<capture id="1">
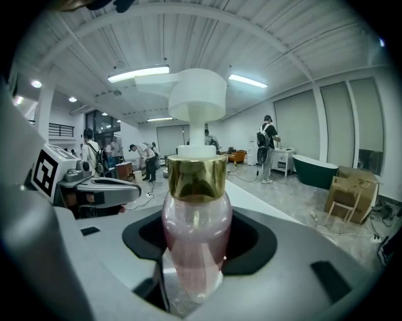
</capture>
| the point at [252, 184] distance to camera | 2.30 m |
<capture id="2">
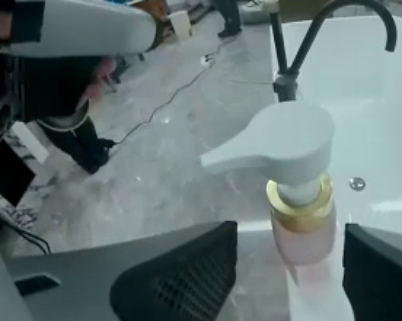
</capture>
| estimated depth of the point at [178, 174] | 1.38 m |
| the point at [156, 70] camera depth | 2.70 m |
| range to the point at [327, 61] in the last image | 0.97 m |
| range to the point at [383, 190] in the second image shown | 0.68 m |
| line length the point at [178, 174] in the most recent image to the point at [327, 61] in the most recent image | 1.08 m |
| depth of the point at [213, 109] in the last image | 1.69 m |
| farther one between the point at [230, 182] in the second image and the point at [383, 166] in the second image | the point at [230, 182] in the second image |
